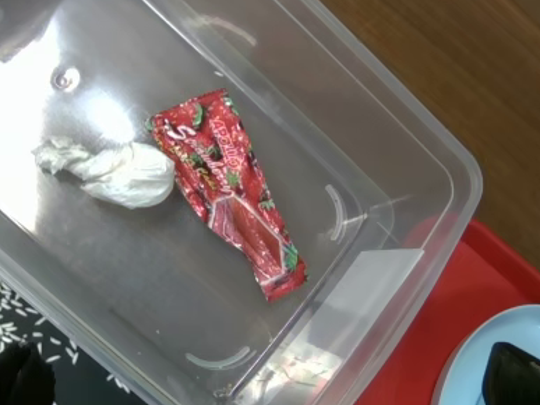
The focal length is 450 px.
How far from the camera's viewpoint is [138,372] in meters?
0.167

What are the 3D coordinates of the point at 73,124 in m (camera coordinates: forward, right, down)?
(0.279, -0.122, -0.048)

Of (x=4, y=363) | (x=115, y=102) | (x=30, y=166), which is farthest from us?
(x=115, y=102)

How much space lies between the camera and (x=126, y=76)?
29.5cm

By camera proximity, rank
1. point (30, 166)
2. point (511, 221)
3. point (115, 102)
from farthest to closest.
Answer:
point (511, 221), point (115, 102), point (30, 166)

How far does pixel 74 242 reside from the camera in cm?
26.5

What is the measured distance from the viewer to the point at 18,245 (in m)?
0.247

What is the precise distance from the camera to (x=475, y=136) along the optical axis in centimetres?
37.1

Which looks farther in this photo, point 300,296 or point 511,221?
point 511,221

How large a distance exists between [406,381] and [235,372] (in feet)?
0.393

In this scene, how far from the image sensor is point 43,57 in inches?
11.16

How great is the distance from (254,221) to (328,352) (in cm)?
9.2

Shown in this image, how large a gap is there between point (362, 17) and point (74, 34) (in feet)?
0.711

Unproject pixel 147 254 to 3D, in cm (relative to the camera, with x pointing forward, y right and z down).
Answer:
(27.4, -7.4, 3.2)

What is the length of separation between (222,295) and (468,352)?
179 mm

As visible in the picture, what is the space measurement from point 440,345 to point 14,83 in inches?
12.96

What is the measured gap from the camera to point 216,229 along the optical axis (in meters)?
0.274

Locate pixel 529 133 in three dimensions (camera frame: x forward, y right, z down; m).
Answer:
(0.388, 0.223, -0.059)

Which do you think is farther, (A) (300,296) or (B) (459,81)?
(B) (459,81)

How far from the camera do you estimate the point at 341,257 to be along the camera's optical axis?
30.8cm

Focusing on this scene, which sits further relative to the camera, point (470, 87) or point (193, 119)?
point (470, 87)

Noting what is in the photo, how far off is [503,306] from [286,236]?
18.5cm

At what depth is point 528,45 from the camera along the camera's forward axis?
410mm
